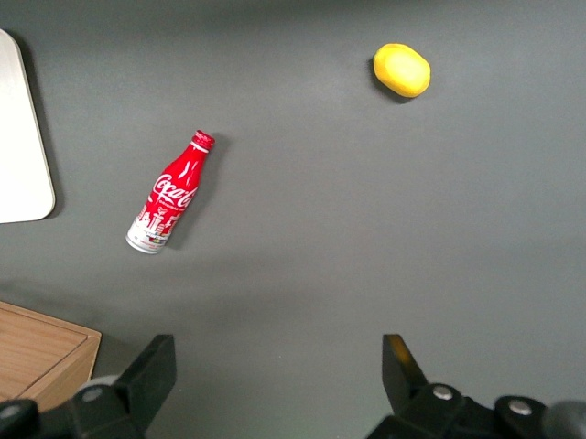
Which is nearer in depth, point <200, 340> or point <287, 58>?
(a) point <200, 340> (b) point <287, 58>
b
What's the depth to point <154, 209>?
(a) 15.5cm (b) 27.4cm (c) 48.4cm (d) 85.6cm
c
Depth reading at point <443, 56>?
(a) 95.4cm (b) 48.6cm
b
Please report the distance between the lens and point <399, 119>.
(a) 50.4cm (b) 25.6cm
a
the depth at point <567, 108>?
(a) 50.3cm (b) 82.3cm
a
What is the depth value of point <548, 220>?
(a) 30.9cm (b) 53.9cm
b
